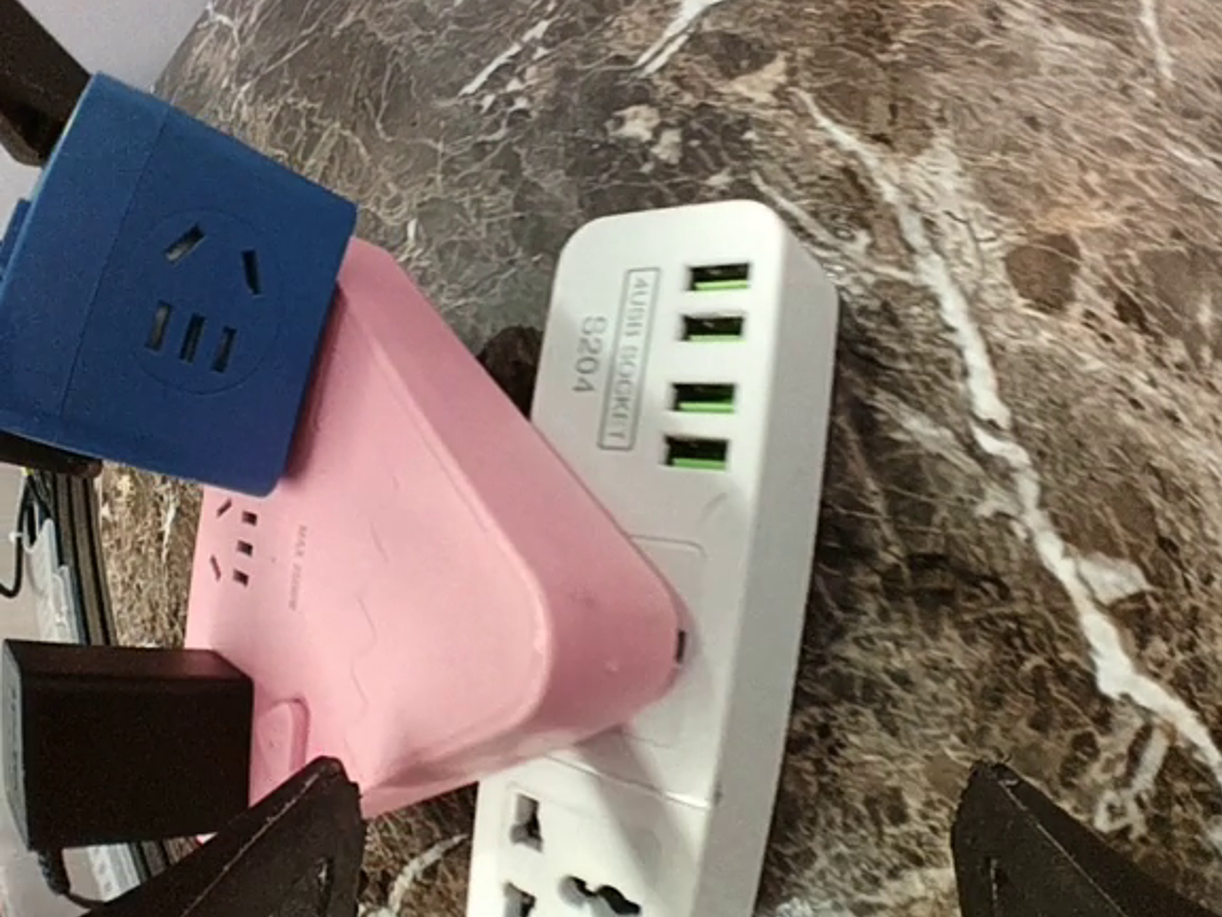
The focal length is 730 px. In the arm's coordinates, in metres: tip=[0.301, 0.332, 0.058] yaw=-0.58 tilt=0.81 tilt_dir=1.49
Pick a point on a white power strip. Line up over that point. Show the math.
White power strip: at (686, 376)
Going straight down, the gripper lands at: (702, 791)
Offset right in the image: about -0.001 m
Offset up in the image: about 0.067 m
Image right, in the arm's axes = (cos(yaw), sin(yaw)) = (cos(-0.58), sin(-0.58)) = (0.836, -0.548)
Image up, in the arm's axes = (-sin(yaw), cos(yaw)) = (0.548, 0.836)
Move = offset right * image right + offset up * image up = -0.001 * (0.836, -0.548) + 0.067 * (0.548, 0.836) = (0.036, 0.057) m
Goal = tip + move = (0.301, 0.332) + (0.036, 0.057) = (0.337, 0.389) m
Distance to move = sqrt(0.036^2 + 0.057^2) = 0.067 m
Lined up to begin with (within 0.02 m)? 0.067 >= 0.02, so no
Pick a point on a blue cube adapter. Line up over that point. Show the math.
Blue cube adapter: at (172, 262)
Going straight down, the gripper lands at: (702, 791)
Offset right in the image: about -0.063 m
Offset up in the image: about 0.080 m
Image right, in the arm's axes = (cos(yaw), sin(yaw)) = (cos(-0.58), sin(-0.58)) = (0.836, -0.548)
Image up, in the arm's axes = (-sin(yaw), cos(yaw)) = (0.548, 0.836)
Move = offset right * image right + offset up * image up = -0.063 * (0.836, -0.548) + 0.080 * (0.548, 0.836) = (-0.009, 0.101) m
Goal = tip + move = (0.301, 0.332) + (-0.009, 0.101) = (0.292, 0.433) m
Distance to move = sqrt((-0.009)^2 + 0.101^2) = 0.101 m
Lined up to begin with (within 0.02 m)? 0.101 >= 0.02, so no
